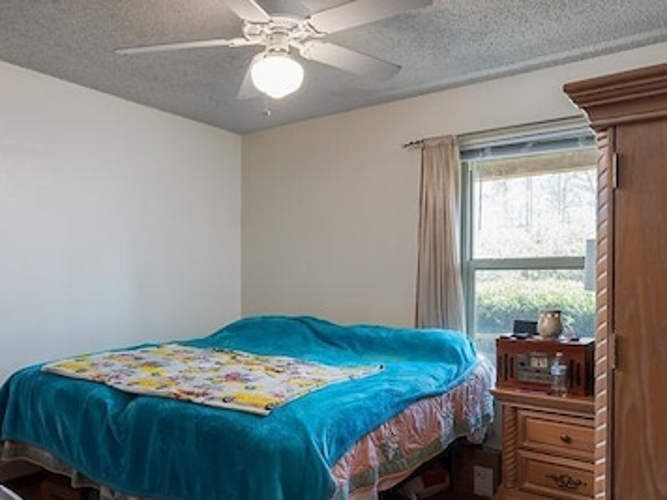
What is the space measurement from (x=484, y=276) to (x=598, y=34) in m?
1.44

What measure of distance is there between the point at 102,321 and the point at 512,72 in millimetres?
3014

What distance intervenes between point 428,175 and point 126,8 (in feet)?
6.56

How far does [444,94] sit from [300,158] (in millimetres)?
1209

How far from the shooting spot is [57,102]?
323 cm

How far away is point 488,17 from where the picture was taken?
2.62 meters

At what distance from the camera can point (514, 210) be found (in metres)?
3.41

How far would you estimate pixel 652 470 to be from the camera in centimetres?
89

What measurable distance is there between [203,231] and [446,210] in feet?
6.31

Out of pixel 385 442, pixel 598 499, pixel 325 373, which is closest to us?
pixel 598 499

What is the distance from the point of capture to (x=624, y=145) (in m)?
0.95

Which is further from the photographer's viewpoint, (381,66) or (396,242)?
(396,242)

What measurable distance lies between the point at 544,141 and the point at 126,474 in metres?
2.84

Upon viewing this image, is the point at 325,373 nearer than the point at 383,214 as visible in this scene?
Yes

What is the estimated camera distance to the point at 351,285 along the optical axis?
3936 millimetres

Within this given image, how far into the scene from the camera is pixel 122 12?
243 cm

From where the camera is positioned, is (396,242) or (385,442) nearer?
(385,442)

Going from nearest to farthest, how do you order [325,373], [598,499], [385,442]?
[598,499] → [385,442] → [325,373]

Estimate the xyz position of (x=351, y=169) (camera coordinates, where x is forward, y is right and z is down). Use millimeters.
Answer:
(3993, 118, -582)

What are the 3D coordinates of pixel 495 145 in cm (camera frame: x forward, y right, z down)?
(341, 98, -63)

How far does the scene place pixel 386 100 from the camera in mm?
3801

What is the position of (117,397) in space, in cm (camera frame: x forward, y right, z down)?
(216, -92, 63)

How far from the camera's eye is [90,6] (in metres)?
2.39
